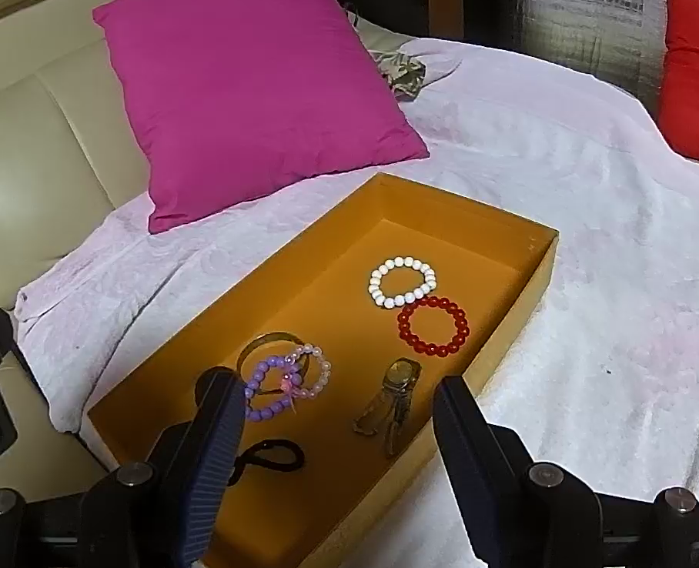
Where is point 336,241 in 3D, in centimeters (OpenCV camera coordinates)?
(-1.2, -4.2, 46.6)

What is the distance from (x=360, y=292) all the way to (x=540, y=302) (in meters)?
0.17

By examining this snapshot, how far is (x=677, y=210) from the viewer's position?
50.2 cm

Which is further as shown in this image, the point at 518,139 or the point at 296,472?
the point at 518,139

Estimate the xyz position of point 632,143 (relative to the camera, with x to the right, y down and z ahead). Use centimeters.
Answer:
(41.6, -19.9, 58.1)

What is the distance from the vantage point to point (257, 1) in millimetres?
589

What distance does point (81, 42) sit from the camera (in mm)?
601

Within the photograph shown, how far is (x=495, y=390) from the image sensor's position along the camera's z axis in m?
0.34

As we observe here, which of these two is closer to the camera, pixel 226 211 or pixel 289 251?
pixel 289 251

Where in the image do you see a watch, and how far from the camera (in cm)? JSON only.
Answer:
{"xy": [392, 395], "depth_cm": 35.1}

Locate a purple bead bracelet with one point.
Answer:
[272,389]

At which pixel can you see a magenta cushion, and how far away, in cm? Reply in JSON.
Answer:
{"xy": [249, 95], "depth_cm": 55.9}

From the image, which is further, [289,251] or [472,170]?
[472,170]

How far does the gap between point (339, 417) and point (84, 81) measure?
0.58 m

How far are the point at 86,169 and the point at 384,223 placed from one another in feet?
1.33

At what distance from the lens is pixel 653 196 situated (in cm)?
52.0

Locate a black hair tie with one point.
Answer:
(268,457)

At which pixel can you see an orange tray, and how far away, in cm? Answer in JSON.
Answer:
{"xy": [516, 313], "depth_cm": 34.5}

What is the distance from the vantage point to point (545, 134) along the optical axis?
63.7cm

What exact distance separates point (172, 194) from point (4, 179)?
0.826 feet

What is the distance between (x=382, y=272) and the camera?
17.55 inches

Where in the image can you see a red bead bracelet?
[433, 326]

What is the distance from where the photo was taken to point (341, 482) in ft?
1.01
